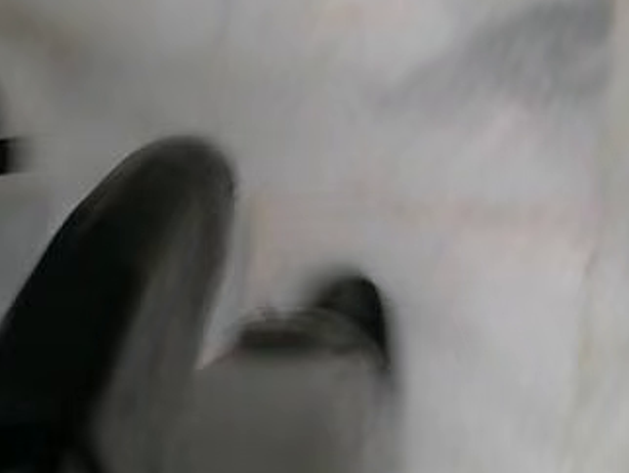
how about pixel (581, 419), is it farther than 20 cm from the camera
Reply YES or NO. YES
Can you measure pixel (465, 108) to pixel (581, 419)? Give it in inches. About 10.1 in
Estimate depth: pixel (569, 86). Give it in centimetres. About 61.3 cm
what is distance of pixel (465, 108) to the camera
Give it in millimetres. About 622 mm
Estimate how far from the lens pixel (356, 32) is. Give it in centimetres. About 63.8 cm
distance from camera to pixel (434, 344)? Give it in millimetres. About 616 mm
